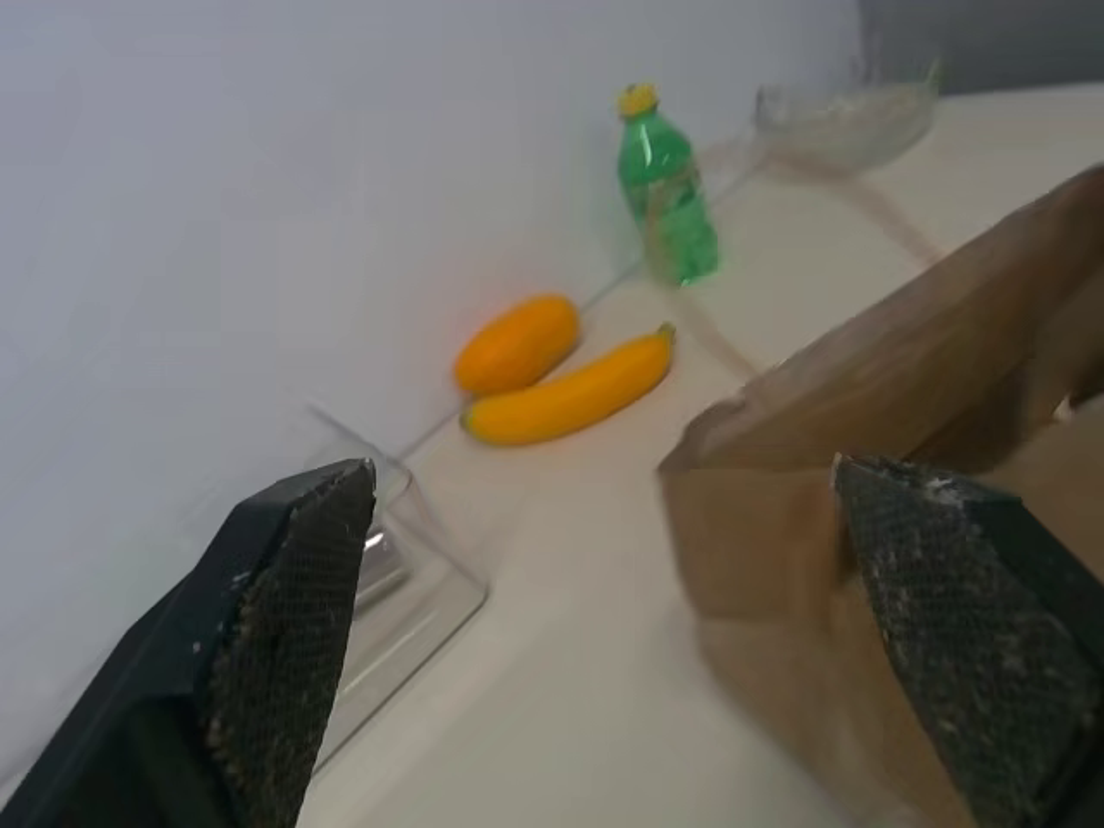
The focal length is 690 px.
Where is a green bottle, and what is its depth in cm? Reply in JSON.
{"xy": [658, 168], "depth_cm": 53.8}
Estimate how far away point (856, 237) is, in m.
0.544
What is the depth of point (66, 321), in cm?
41.0
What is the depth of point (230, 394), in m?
0.471
